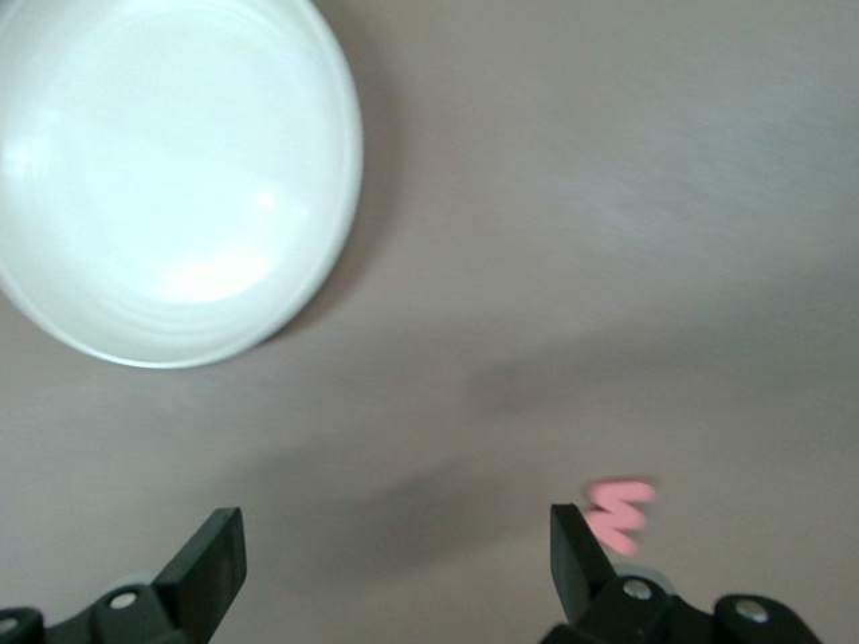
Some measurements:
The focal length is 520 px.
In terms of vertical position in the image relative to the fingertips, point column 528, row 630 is further down.
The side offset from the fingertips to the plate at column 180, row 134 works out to 11.4 centimeters to the left.
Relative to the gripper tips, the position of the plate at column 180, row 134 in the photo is higher.
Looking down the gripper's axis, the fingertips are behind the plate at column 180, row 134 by 11.2 centimeters.
